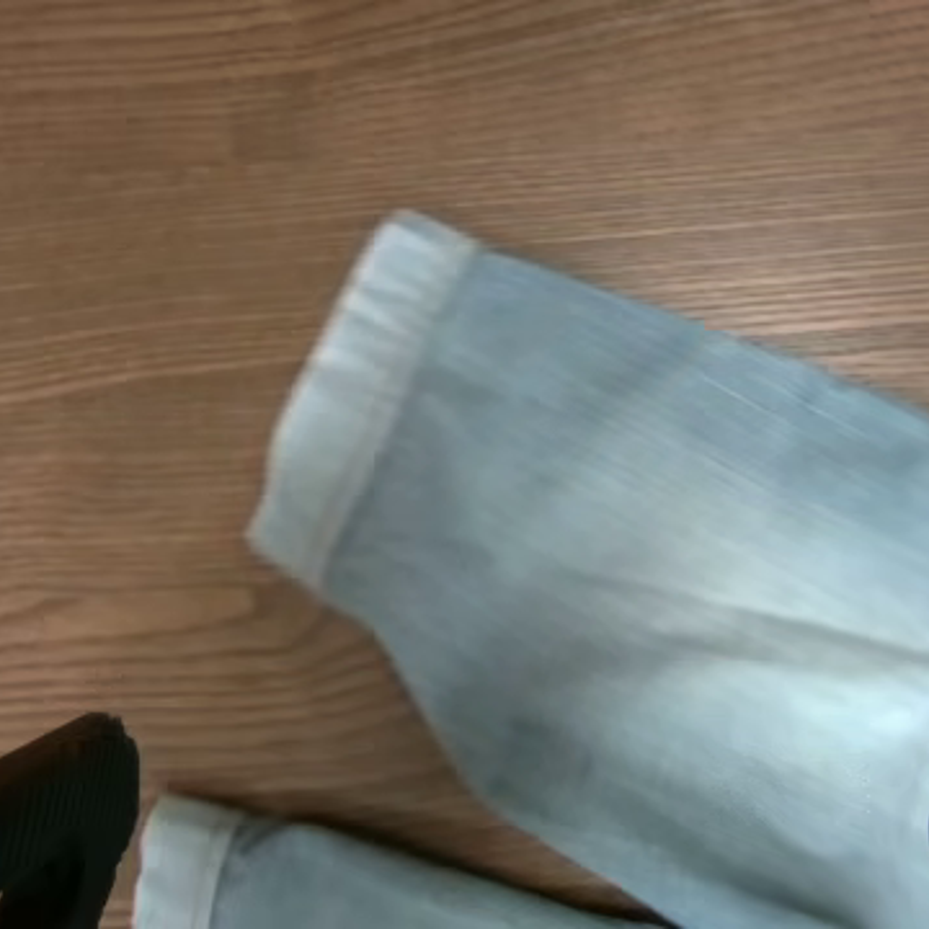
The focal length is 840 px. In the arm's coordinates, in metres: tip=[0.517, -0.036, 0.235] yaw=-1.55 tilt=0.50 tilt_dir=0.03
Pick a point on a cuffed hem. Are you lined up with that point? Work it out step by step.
Cuffed hem: at (347, 398)
Going straight down, the gripper lands at: (538, 580)
Offset right in the image ≈ -0.079 m
Offset up in the image ≈ 0.072 m
Image right, in the arm's axes = (cos(yaw), sin(yaw)) = (cos(-1.55), sin(-1.55)) = (0.021, -1.000)
Image up, in the arm's axes = (-sin(yaw), cos(yaw)) = (1.000, 0.021)
Move = offset right × image right + offset up × image up = -0.079 × (0.021, -1.000) + 0.072 × (1.000, 0.021) = (0.070, 0.081) m
Target = tip + move = (0.517, -0.036) + (0.070, 0.081) = (0.587, 0.045) m
Length of the move = √(0.070² + 0.081²) = 0.107 m
Lined up (within 0.02 m)? 0.107 ≥ 0.02, so no
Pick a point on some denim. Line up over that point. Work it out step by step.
Denim: at (708, 579)
Going straight down, the gripper lands at: (538, 580)
Offset right in the image ≈ 0.067 m
Offset up in the image ≈ 0.002 m
Image right, in the arm's axes = (cos(yaw), sin(yaw)) = (cos(-1.55), sin(-1.55)) = (0.021, -1.000)
Image up, in the arm's axes = (-sin(yaw), cos(yaw)) = (1.000, 0.021)
Move = offset right × image right + offset up × image up = 0.067 × (0.021, -1.000) + 0.002 × (1.000, 0.021) = (0.003, -0.067) m
Target = tip + move = (0.517, -0.036) + (0.003, -0.067) = (0.520, -0.103) m
Length of the move = √(0.003² + (-0.067)²) = 0.067 m
Lined up before moving (within 0.02 m)? 0.067 ≥ 0.02, so no
